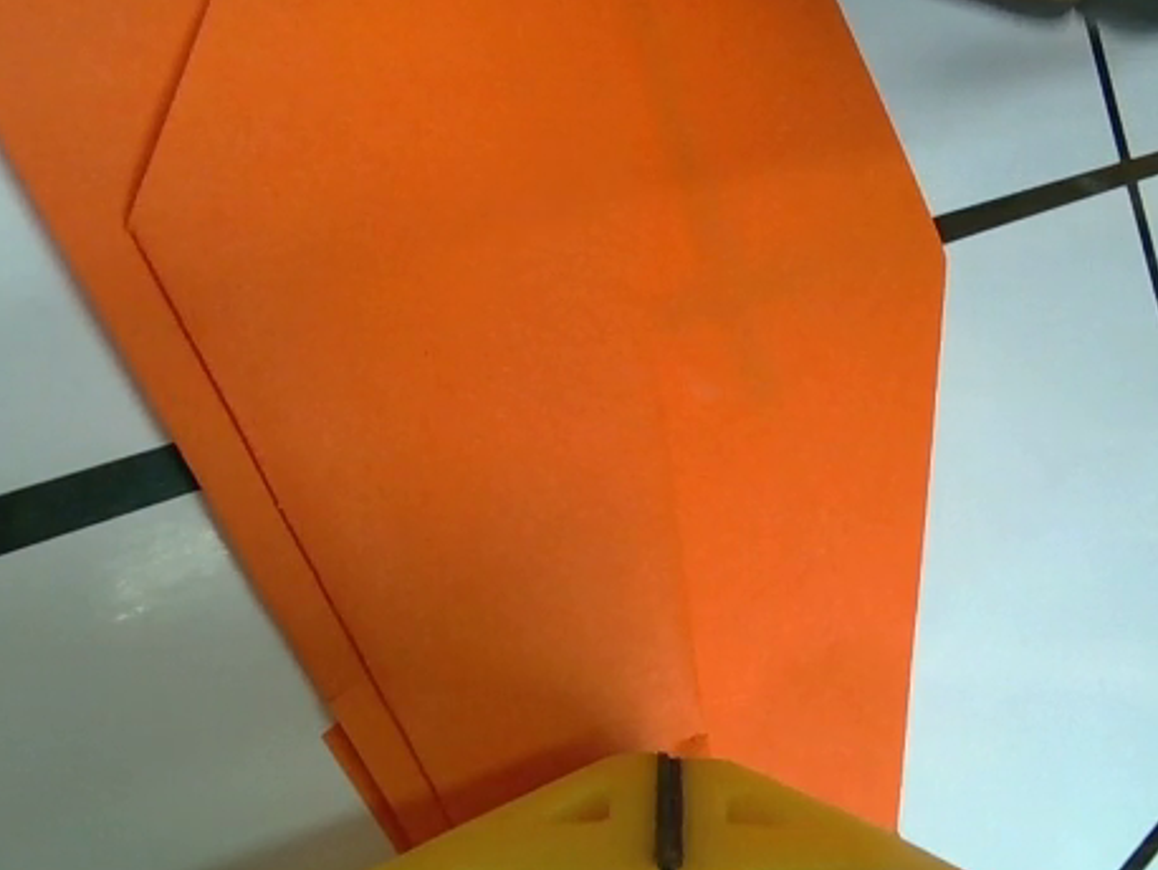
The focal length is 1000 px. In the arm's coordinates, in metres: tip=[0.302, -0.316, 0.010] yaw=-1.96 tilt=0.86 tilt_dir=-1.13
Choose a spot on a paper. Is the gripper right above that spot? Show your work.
Paper: pixel (532, 342)
Spot straight below the gripper: (633, 803)
Error right in the image ~ -0.012 m
Error up in the image ~ 0.044 m
Image right, in the arm's axes = (cos(yaw), sin(yaw)) = (cos(-1.96), sin(-1.96)) = (-0.379, -0.925)
Image up, in the arm's axes = (-sin(yaw), cos(yaw)) = (0.925, -0.379)
Move = error right * image right + error up * image up = -0.012 * (-0.379, -0.925) + 0.044 * (0.925, -0.379) = (0.045, -0.006) m
Goal = tip + move = (0.302, -0.316) + (0.045, -0.006) = (0.347, -0.322) m
Distance to move = sqrt(0.045**2 + (-0.006)**2) = 0.045 m
Lined up (within 0.02 m)? 0.045 >= 0.02, so no
